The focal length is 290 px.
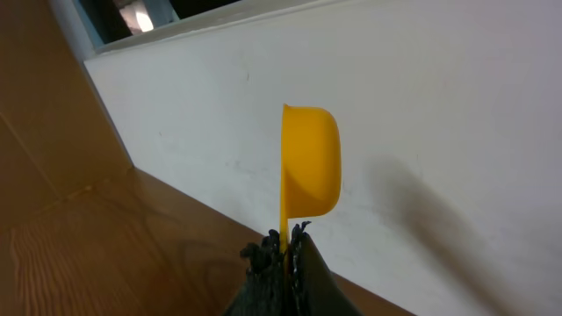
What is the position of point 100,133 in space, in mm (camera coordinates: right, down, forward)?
(-545, -69, 868)

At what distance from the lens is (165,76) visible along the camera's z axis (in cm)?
51.0

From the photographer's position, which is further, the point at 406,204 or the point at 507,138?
the point at 406,204

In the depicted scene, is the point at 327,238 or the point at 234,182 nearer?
the point at 327,238

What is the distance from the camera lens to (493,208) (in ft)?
0.739

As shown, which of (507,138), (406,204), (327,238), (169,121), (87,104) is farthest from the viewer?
(87,104)

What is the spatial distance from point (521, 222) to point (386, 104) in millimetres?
137

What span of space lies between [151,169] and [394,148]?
2.444 ft

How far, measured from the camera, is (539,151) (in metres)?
0.189

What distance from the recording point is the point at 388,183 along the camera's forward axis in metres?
0.284

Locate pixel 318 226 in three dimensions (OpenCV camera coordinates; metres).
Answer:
(0.056, 0.098, 0.397)

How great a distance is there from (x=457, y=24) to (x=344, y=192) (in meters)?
0.198

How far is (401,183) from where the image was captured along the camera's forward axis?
27.4 centimetres

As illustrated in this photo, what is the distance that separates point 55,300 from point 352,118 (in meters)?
0.580

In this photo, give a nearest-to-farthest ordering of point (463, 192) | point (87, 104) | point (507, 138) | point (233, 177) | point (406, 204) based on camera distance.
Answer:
1. point (507, 138)
2. point (463, 192)
3. point (406, 204)
4. point (233, 177)
5. point (87, 104)

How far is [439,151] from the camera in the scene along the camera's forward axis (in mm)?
235

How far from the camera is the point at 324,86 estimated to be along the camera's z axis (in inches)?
11.19

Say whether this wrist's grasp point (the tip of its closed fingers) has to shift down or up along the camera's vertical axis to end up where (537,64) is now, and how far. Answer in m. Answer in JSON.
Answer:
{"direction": "up", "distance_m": 0.090}

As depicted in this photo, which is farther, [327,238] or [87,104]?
[87,104]

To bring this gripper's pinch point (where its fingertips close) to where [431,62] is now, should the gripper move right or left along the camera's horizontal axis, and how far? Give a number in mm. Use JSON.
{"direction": "right", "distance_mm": 114}

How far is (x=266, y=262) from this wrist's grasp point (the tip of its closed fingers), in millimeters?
16

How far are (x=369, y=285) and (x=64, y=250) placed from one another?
0.630 meters

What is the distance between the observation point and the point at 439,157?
23.8cm

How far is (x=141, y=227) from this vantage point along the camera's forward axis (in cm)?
62.8

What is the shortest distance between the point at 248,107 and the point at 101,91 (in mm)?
661

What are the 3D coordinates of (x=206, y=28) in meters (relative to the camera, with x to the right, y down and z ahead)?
(-0.094, -0.168, 0.372)

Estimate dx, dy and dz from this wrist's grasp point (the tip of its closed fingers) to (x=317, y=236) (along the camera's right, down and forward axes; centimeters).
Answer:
(5.6, 8.0, 31.4)
